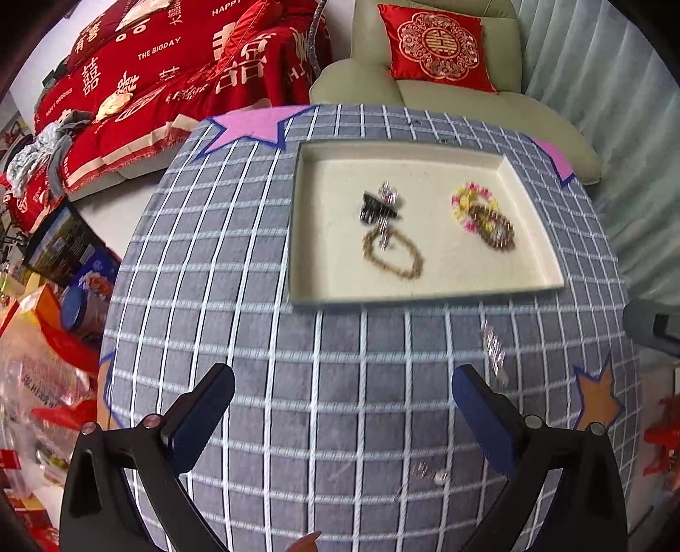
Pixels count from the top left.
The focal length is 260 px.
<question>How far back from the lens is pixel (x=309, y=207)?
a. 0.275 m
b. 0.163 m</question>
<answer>a. 0.275 m</answer>
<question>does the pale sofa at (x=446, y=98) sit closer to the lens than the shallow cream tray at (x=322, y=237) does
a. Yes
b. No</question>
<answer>b. No</answer>
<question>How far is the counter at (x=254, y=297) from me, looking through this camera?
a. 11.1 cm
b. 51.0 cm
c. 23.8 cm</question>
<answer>c. 23.8 cm</answer>
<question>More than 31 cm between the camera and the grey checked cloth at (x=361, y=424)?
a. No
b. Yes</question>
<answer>a. No</answer>
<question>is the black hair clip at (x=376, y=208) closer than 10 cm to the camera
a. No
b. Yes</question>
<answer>a. No</answer>
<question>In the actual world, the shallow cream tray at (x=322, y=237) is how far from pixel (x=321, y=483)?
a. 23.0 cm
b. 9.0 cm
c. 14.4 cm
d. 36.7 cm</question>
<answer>a. 23.0 cm</answer>
